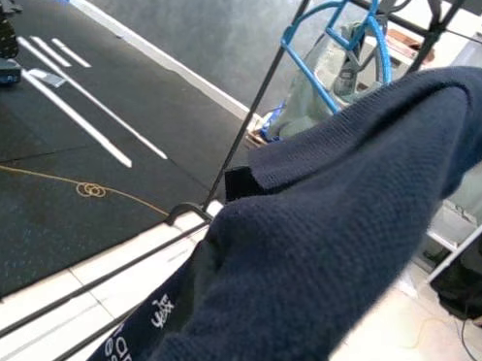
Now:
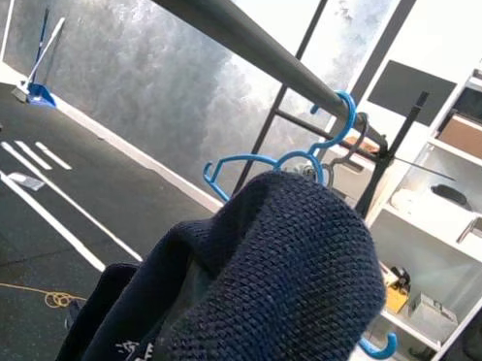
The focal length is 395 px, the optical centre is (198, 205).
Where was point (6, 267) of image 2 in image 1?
[37, 158]
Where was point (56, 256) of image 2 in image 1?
[84, 150]
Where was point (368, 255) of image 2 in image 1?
on the gripper
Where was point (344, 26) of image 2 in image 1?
out of view
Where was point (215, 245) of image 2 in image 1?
on the gripper
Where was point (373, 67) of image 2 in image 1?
out of view
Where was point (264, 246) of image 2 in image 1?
on the gripper
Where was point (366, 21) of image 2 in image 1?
out of view
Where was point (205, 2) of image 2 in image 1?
out of view
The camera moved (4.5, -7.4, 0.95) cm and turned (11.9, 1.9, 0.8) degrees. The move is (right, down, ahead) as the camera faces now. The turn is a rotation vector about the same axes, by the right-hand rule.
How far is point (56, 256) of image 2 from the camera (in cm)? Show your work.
Same point in image 1: (84, 150)
Lens distortion: small
Without the rotation = (84, 150) rotated by (-11.9, -1.9, -0.8) degrees = (70, 234)
Disparity in y = 234 - 256 = -22 px
Pixels from centre = 234 - 205 = 29 px
Depth = (focal length · move down - pixels from centre · move ahead) / disparity = (395 · (-7.4) - 29 · 0.95) / (-22) = (-2923 - 27.55) / (-22) = -2950.55 / (-22) = 134.1 cm
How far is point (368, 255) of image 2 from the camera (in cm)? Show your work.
Same point in image 1: it moves with the camera, so can't triangulate
Estimated depth ≈ 6.5 cm
